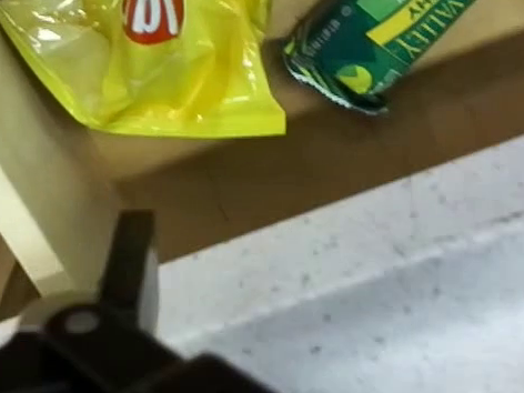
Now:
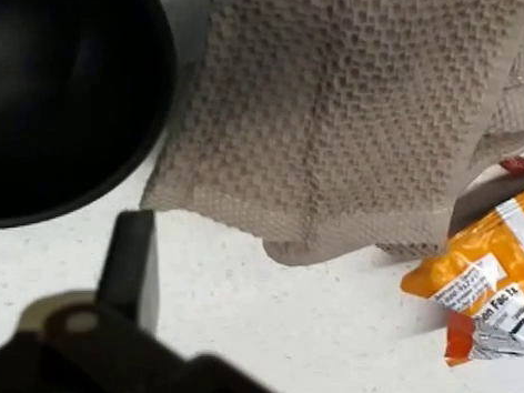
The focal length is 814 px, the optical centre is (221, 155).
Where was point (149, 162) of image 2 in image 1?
out of view
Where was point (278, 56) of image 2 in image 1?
out of view
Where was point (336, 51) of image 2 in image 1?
out of view
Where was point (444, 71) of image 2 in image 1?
out of view
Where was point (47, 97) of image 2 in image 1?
out of view
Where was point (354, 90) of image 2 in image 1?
out of view
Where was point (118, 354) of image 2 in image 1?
on the gripper
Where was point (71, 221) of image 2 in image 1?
out of view
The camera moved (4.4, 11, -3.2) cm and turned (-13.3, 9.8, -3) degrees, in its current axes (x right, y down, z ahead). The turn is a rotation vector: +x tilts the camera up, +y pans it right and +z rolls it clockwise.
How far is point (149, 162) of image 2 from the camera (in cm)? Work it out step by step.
Same point in image 1: out of view, so can't triangulate
Depth by eye ≈ 34.2 cm
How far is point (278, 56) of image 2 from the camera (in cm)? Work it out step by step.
Same point in image 1: out of view, so can't triangulate
Depth by eye ≈ 27.4 cm
